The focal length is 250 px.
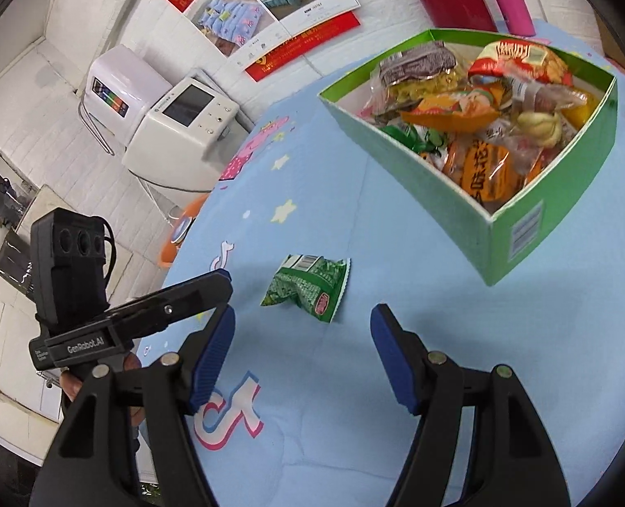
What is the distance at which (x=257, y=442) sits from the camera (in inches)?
6.33

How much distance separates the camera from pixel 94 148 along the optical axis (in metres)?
0.692

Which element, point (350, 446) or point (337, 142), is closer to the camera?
point (350, 446)

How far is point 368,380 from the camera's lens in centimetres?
14.7

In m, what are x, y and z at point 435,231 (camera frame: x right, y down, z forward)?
(0.092, -0.015, 0.172)

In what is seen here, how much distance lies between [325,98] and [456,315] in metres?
0.284

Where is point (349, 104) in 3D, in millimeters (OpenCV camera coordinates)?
(51, -196, 289)

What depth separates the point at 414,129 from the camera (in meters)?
0.183

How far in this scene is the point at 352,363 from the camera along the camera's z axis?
16.0cm

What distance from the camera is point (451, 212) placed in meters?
0.123

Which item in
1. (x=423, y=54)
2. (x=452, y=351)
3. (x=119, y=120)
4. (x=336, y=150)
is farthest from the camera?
(x=119, y=120)

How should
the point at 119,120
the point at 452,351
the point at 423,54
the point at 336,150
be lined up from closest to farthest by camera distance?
the point at 452,351 < the point at 423,54 < the point at 336,150 < the point at 119,120

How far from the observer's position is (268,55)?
51.8cm

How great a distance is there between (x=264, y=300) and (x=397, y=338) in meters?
0.135

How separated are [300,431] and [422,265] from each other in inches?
5.83

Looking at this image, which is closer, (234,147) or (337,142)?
(337,142)

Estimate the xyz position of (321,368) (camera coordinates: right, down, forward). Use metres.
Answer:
(0.007, 0.084, 0.171)

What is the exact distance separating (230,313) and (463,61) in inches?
10.35

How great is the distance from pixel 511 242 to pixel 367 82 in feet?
0.921

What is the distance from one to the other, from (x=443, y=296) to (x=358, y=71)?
28.4 centimetres

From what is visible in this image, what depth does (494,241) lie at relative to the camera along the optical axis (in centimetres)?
9.2

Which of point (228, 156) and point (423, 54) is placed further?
point (228, 156)

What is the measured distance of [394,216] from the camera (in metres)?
0.202
